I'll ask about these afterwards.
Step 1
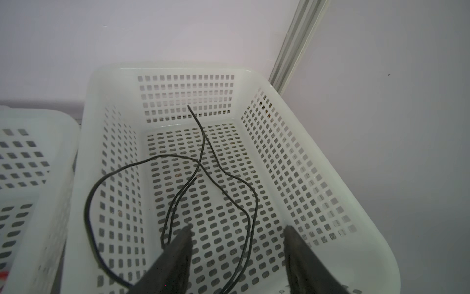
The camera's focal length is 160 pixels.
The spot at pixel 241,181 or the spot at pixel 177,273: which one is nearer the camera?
the spot at pixel 177,273
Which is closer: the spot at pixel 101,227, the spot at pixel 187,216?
the spot at pixel 101,227
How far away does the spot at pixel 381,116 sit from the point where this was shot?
25.9 cm
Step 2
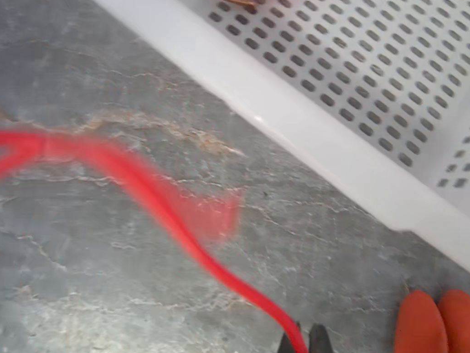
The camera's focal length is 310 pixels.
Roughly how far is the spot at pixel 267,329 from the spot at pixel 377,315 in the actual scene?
6.6 cm
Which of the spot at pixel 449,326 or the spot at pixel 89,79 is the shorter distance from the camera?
the spot at pixel 449,326
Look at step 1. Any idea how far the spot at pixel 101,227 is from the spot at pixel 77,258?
2.3 cm
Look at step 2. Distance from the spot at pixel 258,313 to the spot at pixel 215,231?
5.3 cm
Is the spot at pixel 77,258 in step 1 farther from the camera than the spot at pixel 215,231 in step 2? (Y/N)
N
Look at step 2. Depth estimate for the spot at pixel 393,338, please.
17.0 cm
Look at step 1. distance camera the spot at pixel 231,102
34.5 cm
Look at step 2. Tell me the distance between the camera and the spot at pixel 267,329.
18.3 cm
